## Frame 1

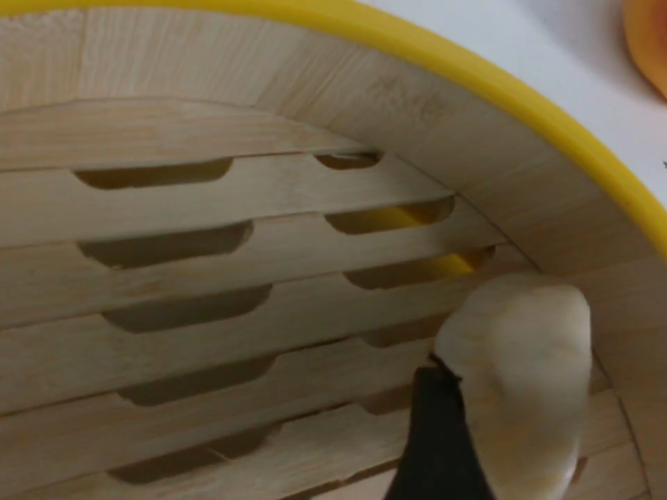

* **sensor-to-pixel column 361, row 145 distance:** 0.15 m
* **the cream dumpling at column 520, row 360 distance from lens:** 0.12 m
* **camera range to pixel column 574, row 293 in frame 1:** 0.13 m
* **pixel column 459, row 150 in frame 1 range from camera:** 0.15 m
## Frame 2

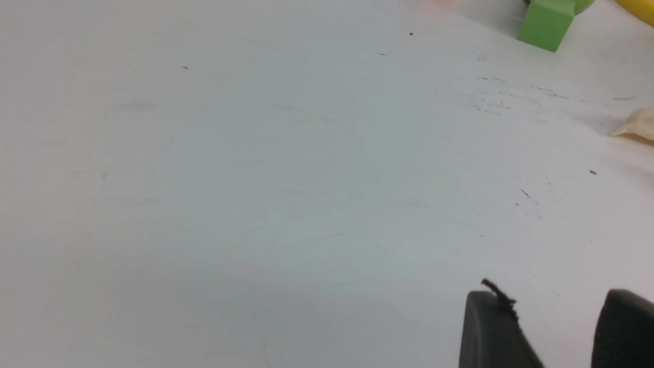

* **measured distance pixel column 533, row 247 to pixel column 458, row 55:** 0.20 m
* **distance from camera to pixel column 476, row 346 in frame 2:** 0.10 m
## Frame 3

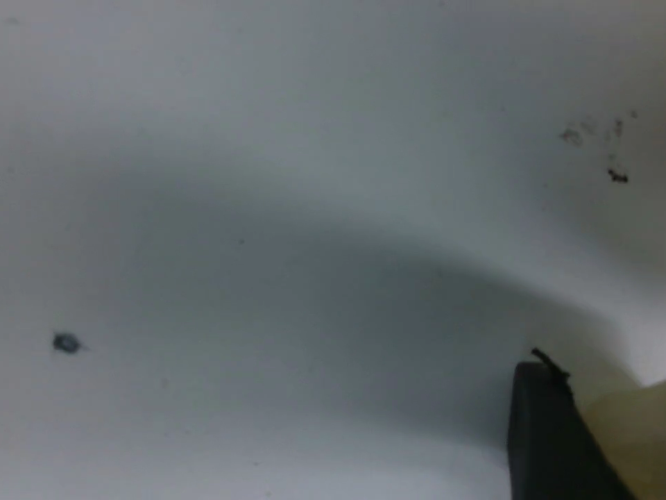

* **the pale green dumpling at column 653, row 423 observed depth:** 0.11 m
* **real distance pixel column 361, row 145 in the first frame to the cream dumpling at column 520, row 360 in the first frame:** 0.06 m
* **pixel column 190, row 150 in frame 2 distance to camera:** 0.30 m
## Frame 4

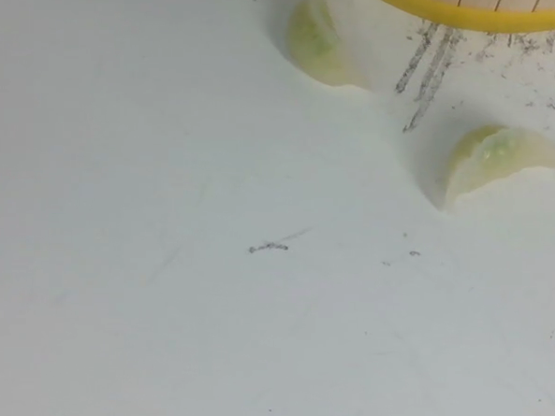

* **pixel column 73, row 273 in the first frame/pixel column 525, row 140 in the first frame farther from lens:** pixel column 525, row 140 in the first frame
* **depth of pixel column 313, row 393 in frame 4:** 0.34 m
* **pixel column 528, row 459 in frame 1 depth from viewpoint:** 0.12 m
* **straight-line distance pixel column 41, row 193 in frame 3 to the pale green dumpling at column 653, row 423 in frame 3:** 0.11 m
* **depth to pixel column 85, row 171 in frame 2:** 0.28 m
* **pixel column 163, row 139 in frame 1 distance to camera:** 0.13 m
